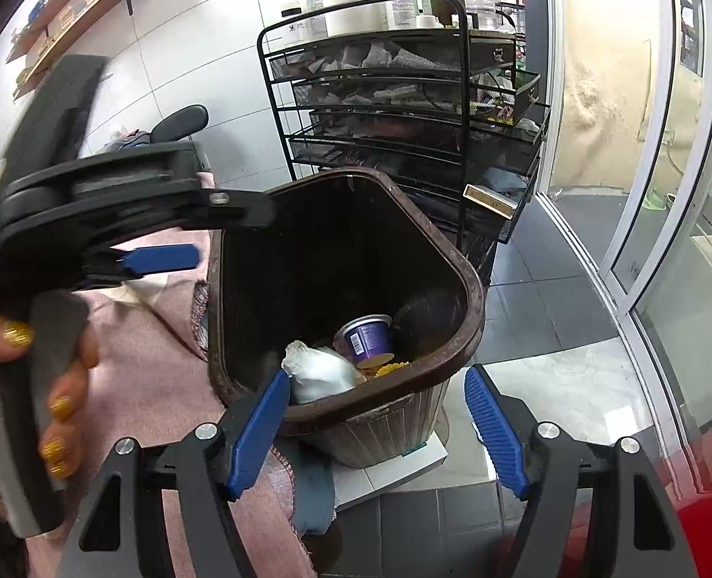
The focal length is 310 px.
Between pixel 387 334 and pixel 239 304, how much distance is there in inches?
9.82

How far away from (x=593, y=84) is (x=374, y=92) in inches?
48.07

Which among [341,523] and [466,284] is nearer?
[466,284]

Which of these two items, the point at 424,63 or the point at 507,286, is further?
the point at 507,286

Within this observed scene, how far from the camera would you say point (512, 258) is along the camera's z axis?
1055 millimetres

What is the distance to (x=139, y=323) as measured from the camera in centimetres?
17.1

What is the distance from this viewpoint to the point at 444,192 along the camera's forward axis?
1.709 feet

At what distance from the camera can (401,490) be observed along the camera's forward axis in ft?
2.05

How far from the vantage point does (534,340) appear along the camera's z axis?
2.682ft

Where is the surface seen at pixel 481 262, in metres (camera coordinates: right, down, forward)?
(0.330, -0.071, 0.762)

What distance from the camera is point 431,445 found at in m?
0.40

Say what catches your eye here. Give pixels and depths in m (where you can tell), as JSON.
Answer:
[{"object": "purple cup", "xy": [366, 339], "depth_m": 0.458}, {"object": "black wire rack", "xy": [401, 106]}, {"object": "pink blanket", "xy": [137, 350], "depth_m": 0.156}, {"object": "white crumpled wrapper", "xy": [317, 372]}]

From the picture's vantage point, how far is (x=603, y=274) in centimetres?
86.4

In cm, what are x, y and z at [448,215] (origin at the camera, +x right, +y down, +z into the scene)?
(17.2, -13.8, 54.2)

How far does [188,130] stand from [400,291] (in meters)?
1.17

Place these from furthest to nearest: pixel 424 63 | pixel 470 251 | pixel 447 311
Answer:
pixel 470 251, pixel 424 63, pixel 447 311

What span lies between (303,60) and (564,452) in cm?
69.7

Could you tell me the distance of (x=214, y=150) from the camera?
1.20 metres
